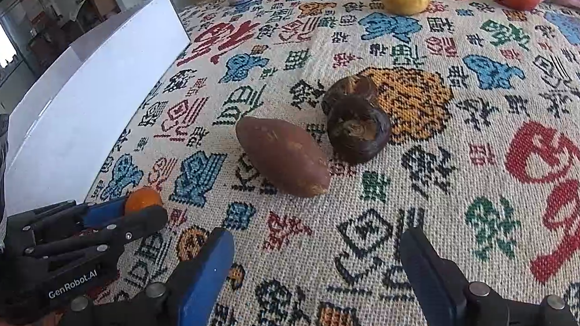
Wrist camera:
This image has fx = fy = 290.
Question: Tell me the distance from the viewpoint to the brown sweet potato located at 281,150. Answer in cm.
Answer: 16.4

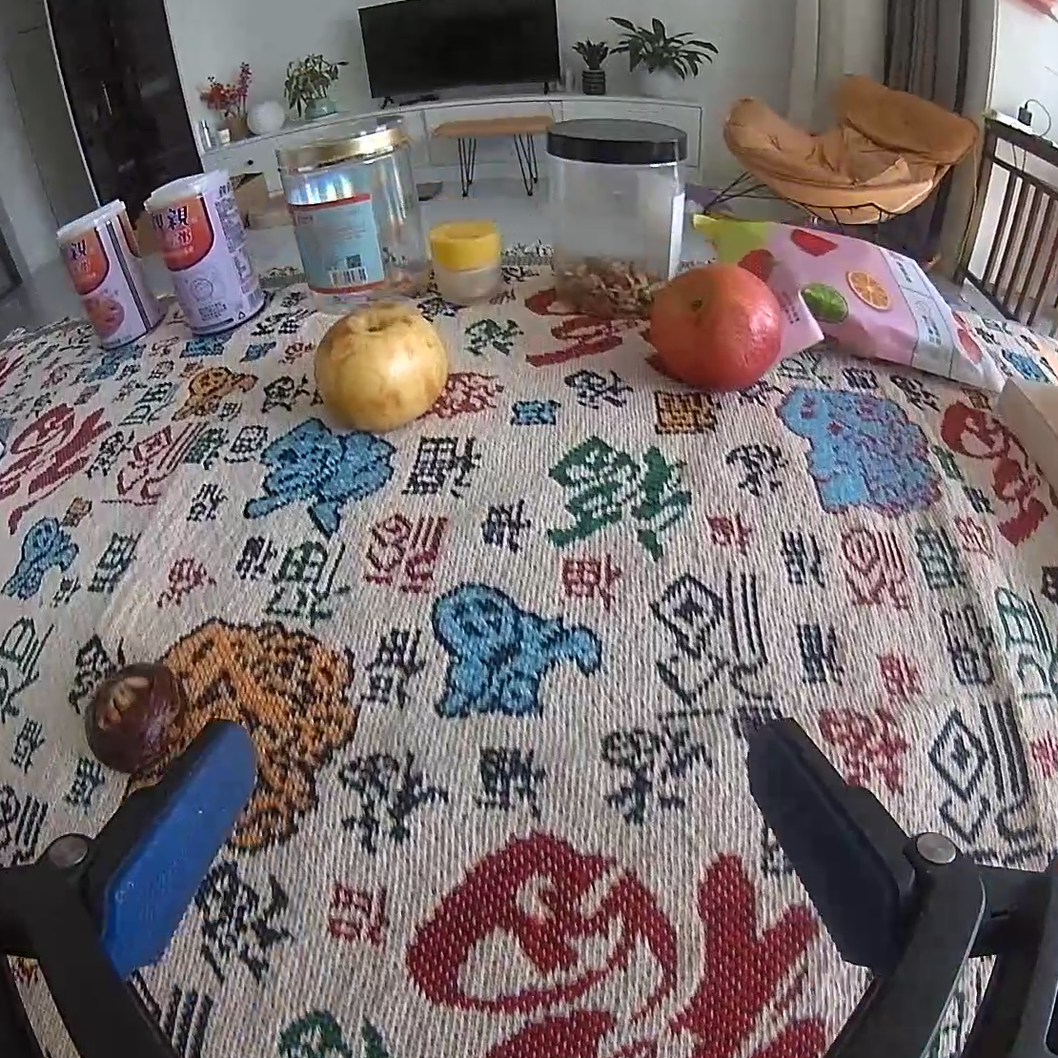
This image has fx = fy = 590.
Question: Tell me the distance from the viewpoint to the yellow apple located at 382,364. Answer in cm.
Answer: 24.7

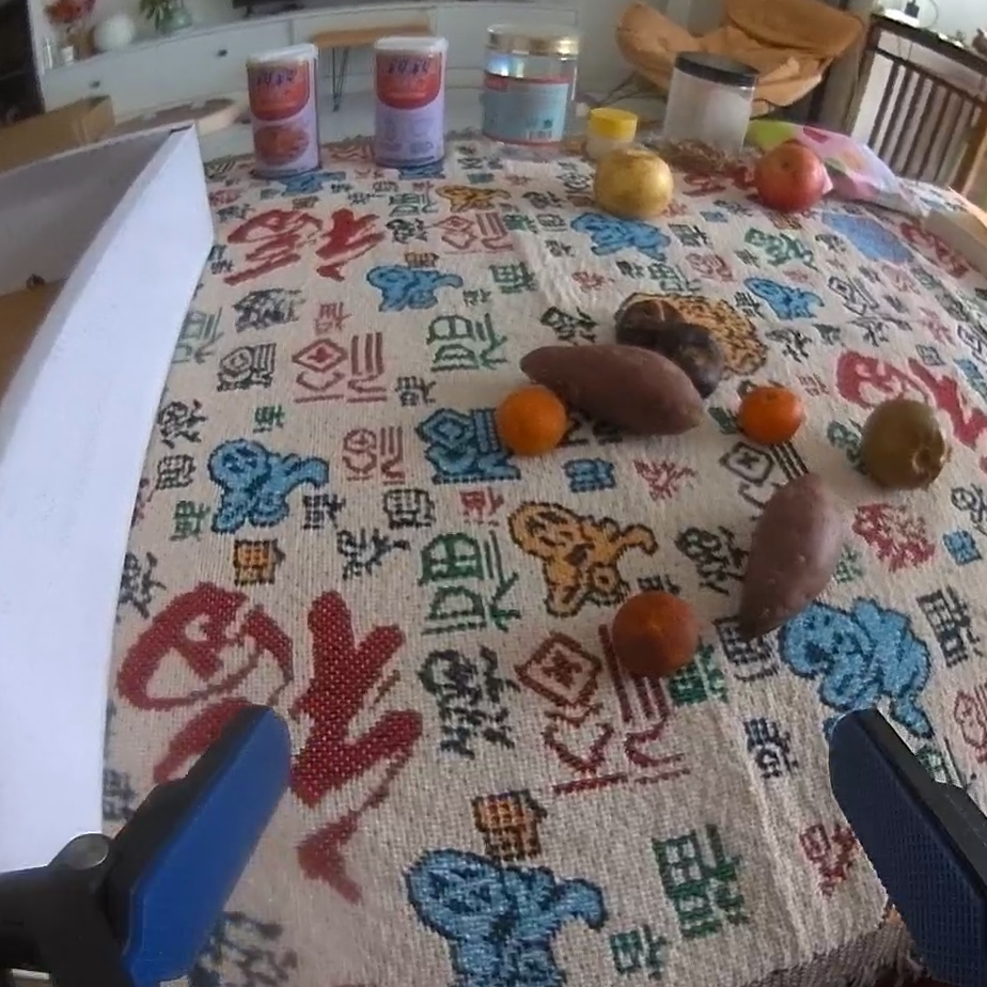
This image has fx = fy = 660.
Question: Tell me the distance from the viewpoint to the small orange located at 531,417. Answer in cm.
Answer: 29.5

